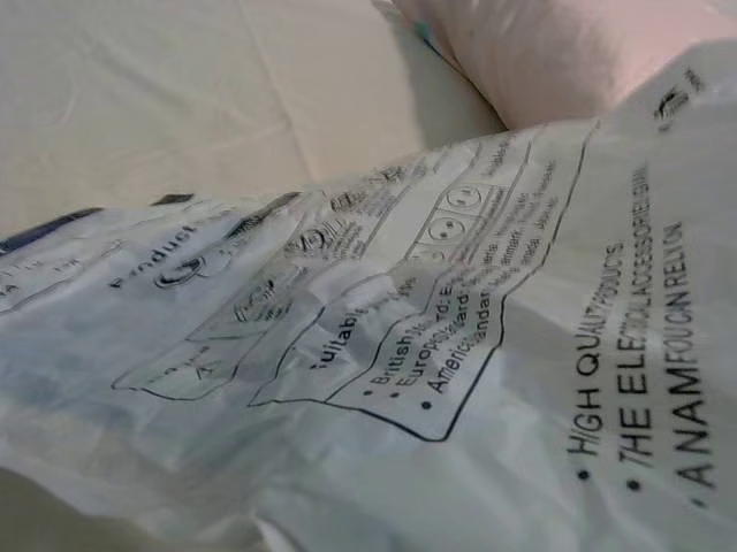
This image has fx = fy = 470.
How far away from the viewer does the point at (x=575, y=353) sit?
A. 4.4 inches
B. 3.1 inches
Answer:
B
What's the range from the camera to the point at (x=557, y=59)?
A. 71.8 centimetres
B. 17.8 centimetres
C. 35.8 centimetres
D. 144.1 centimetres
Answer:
C
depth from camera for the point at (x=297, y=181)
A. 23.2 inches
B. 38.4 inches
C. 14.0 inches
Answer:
C
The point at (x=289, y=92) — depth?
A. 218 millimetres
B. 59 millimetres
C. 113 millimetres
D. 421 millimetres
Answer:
D
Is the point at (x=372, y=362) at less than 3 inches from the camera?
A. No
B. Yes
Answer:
A
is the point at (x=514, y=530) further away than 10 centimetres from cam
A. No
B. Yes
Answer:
A
